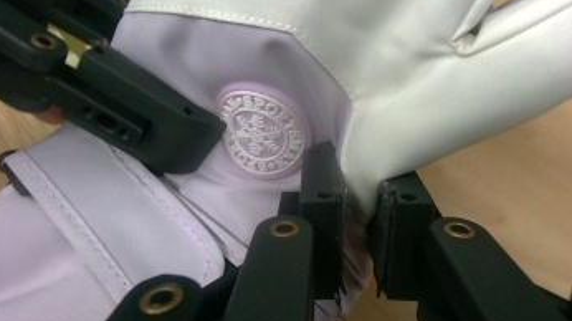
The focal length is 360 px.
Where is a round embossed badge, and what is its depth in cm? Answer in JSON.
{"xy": [265, 138], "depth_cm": 9.3}
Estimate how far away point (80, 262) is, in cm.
8.6
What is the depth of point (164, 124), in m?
0.083
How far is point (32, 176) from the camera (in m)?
0.092
